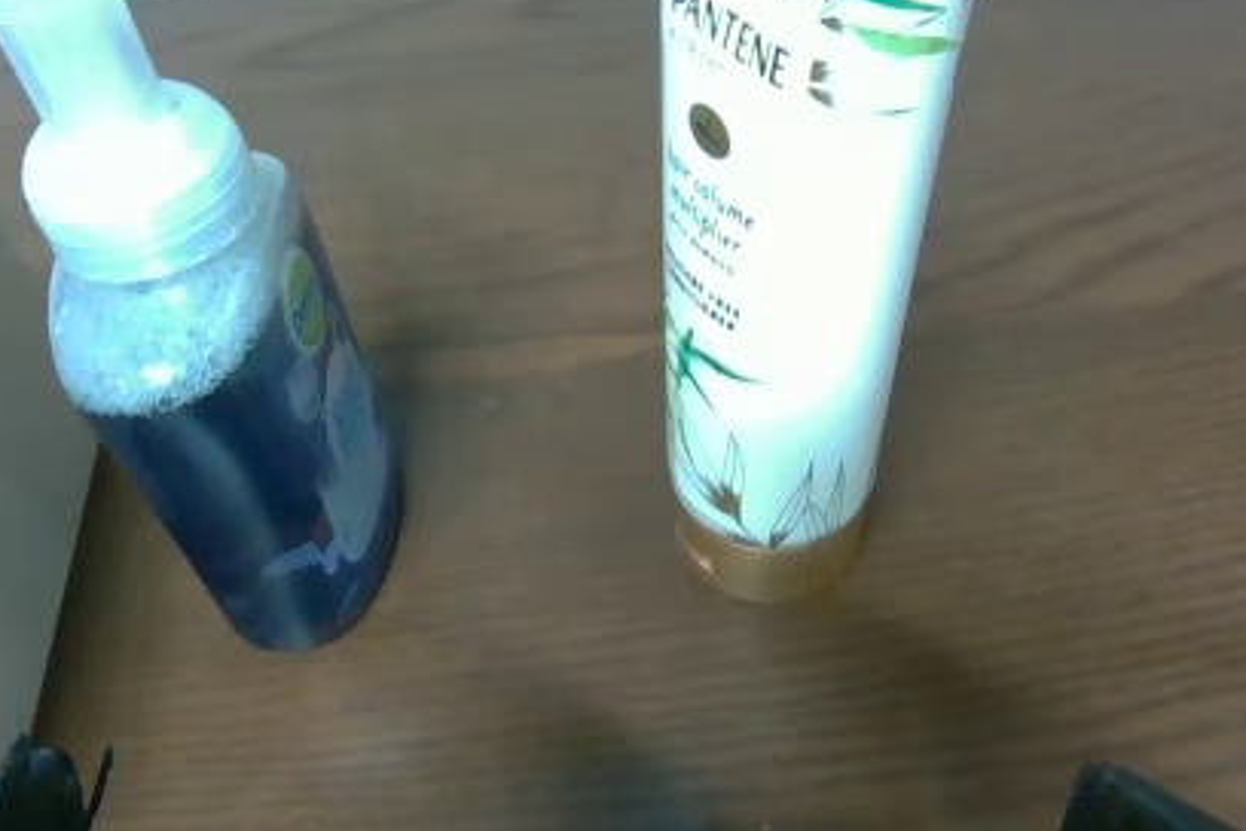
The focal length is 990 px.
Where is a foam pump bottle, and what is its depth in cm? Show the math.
Pixel: (200, 328)
Edge pixels: (51, 319), (311, 220)
Size in the image = √((311 − 51)² + (319 − 220)²) = 278 px
Real size ≈ 5.7 cm
Distance from the camera = focal length × real size / size in the image = 990 × 5.7 / 278 = 20.3 cm
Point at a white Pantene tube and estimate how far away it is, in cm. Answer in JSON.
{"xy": [810, 22], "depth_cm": 13.8}
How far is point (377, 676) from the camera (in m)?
0.25
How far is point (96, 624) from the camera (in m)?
0.27
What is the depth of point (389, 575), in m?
0.27
